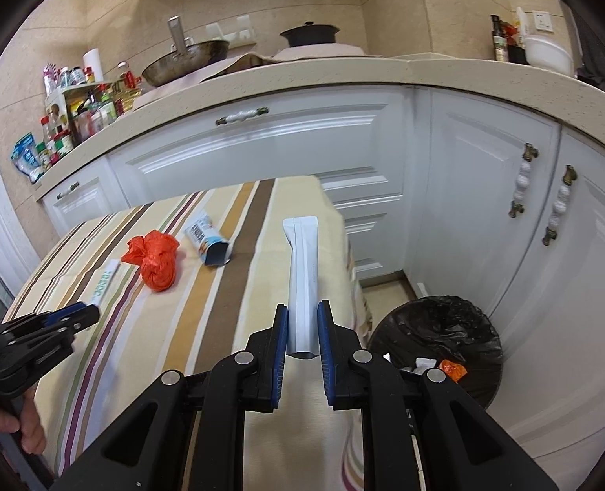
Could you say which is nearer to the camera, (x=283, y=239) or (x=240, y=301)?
(x=240, y=301)

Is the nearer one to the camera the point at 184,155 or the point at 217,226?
the point at 217,226

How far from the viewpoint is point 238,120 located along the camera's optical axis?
1.488ft

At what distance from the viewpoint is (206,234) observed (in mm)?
248

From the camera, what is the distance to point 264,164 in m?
0.548

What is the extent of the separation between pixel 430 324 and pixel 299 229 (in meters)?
0.428

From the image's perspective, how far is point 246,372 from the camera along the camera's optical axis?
7.0cm

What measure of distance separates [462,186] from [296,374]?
471 millimetres

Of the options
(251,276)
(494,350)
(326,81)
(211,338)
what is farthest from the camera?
(326,81)

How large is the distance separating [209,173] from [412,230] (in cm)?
60.6

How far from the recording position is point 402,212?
0.677m

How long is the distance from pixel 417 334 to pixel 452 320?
8.8cm

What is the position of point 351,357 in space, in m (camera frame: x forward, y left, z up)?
(0.075, -0.017, -0.038)

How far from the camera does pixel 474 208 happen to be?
15.03 inches

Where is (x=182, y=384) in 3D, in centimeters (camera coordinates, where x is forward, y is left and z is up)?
(5.9, 3.8, -4.3)

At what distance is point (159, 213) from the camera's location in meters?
0.398

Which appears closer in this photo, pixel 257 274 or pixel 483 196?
pixel 257 274

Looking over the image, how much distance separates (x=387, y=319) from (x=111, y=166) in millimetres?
759

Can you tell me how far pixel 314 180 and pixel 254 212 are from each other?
4.81 inches

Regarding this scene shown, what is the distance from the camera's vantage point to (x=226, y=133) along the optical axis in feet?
1.601

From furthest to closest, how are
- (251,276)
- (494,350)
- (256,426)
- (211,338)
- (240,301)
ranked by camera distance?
(494,350) > (251,276) > (240,301) > (211,338) > (256,426)

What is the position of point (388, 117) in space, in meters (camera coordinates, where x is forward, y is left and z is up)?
(0.503, -0.208, 0.313)

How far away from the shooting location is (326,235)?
26.5cm
